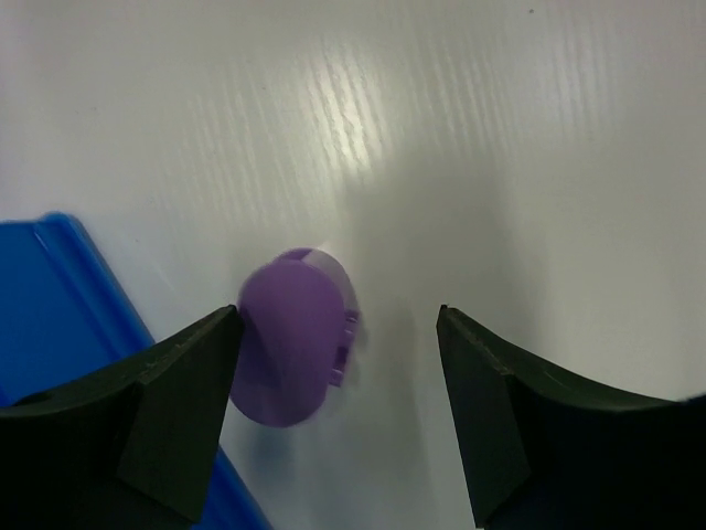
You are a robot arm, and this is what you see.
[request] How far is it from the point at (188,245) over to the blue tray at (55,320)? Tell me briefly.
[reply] ~0.05 m
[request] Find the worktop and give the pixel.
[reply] (530,133)
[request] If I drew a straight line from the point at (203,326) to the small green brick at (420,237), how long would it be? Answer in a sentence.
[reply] I don't see a small green brick.
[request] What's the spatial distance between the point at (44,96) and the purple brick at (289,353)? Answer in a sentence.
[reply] My estimate is 0.14 m.
